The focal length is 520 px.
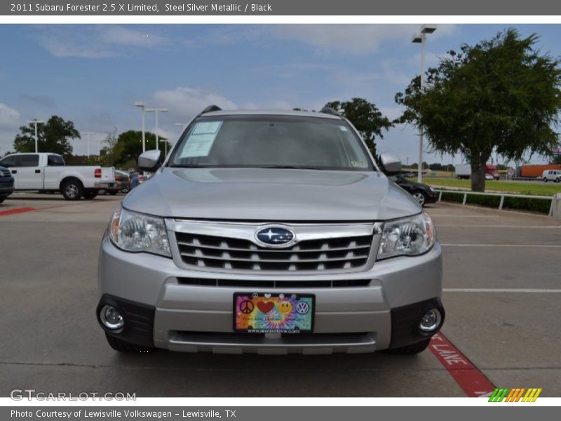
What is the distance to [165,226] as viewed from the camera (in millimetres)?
2756

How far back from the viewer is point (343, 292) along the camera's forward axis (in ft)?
8.54

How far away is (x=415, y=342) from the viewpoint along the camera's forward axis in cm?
284

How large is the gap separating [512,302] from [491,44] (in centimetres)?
2295

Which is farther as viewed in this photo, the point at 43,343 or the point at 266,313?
the point at 43,343

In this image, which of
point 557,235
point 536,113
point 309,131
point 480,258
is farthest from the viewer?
point 536,113

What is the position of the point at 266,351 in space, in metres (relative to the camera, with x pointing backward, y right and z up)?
(-2.65, -0.07, -0.72)

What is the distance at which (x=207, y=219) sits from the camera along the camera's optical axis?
270 centimetres

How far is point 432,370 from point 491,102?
2215cm

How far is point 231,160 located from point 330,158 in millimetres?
790

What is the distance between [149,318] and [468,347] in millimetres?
2363

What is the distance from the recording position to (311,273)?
265 centimetres

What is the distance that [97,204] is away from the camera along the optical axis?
741 inches

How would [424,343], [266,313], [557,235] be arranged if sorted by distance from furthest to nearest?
[557,235], [424,343], [266,313]

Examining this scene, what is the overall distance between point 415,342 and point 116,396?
1695 mm

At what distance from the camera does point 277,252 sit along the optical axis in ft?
8.73

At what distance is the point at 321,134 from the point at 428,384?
2.17 metres

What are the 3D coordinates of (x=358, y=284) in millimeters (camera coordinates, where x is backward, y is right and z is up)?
(-2662, 399, -377)

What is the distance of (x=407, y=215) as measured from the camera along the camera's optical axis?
293 centimetres

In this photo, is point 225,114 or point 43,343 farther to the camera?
point 225,114

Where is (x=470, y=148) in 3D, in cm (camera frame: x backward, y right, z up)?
(-2480, 901, 295)

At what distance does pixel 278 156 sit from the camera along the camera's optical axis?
4.06 metres

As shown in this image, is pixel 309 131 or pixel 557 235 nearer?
pixel 309 131
